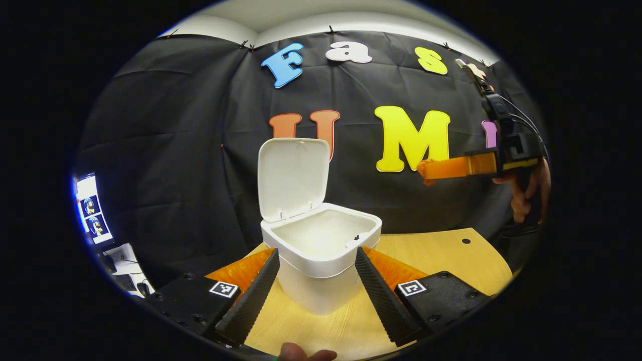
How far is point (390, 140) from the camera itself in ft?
1.848

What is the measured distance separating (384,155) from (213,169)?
0.774 metres

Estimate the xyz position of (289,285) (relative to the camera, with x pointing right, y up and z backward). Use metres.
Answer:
(-0.068, -0.251, -0.285)

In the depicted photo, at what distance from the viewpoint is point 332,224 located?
0.424 metres

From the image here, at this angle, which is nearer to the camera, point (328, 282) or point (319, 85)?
point (328, 282)

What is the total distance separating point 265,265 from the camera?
0.340 feet

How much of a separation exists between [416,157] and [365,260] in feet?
1.935

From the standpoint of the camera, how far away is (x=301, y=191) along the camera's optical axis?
0.370 metres

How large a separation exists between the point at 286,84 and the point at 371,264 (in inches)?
31.94

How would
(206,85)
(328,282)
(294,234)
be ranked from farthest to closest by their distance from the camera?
(206,85)
(294,234)
(328,282)

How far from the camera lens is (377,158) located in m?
0.592

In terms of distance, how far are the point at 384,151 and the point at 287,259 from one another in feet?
1.773

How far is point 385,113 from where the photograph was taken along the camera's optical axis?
1.785 ft

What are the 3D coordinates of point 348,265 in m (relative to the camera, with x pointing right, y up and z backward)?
(0.045, -0.147, -0.223)

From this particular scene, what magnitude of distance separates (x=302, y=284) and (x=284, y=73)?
0.904 metres

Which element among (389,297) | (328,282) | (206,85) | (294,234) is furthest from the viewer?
(206,85)

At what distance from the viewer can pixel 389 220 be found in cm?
64.2

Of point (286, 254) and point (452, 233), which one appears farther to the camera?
point (452, 233)

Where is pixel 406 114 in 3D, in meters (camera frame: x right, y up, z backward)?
(0.347, 0.322, -0.524)

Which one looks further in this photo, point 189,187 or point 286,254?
point 189,187

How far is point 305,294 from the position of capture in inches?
10.04

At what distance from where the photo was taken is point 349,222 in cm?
37.7

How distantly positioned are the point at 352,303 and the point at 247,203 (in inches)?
27.49
